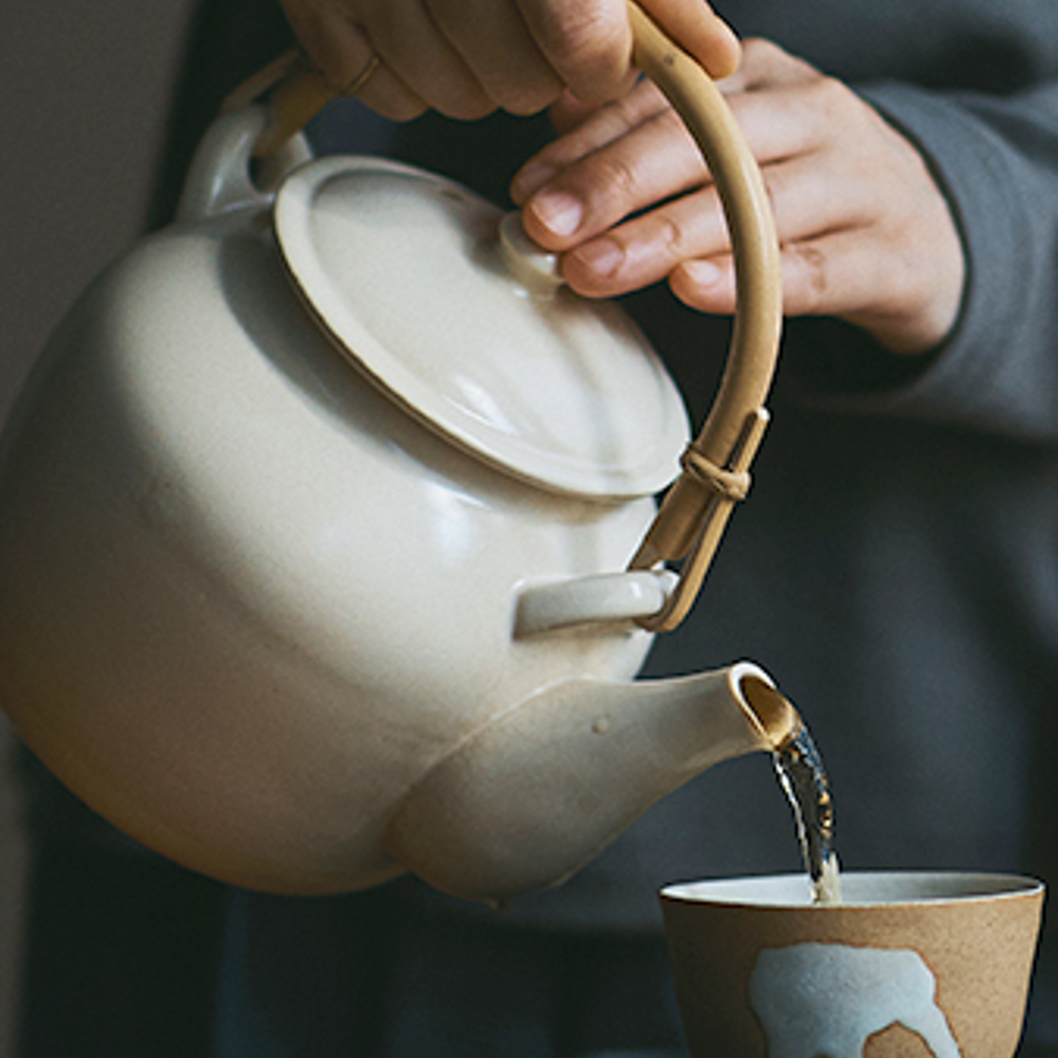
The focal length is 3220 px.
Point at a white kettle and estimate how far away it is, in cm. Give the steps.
Pixel: (370, 527)
Edge pixels: (45, 759), (771, 233)
Apparent span = sqrt((771 - 45)**2 + (759 - 233)**2) = 897 px
Physical span ~ 19.2 cm
Depth = focal length * physical span / apparent span = 3220 * 19.2 / 897 = 68.9 cm
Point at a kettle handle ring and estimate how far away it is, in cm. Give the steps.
Pixel: (755, 314)
Edge pixels: (298, 51), (755, 446)
Apparent span = sqrt((755 - 298)**2 + (446 - 51)**2) = 604 px
Physical span ~ 13.0 cm
Depth = focal length * physical span / apparent span = 3220 * 13.0 / 604 = 69.3 cm
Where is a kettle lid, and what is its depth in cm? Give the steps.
Pixel: (477, 330)
Edge pixels: (283, 179), (671, 477)
Apparent span = sqrt((671 - 283)**2 + (477 - 179)**2) = 489 px
Physical span ~ 10.6 cm
Depth = focal length * physical span / apparent span = 3220 * 10.6 / 489 = 69.8 cm
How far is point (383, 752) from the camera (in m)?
0.69
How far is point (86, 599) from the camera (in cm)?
68.3
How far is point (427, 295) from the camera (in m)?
0.70
